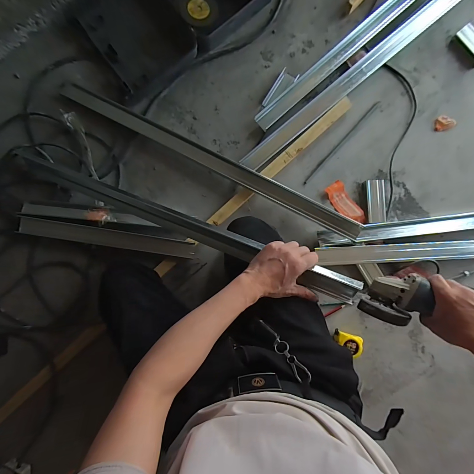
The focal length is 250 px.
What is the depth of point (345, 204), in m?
0.72
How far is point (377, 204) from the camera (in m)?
0.71
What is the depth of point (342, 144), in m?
0.73
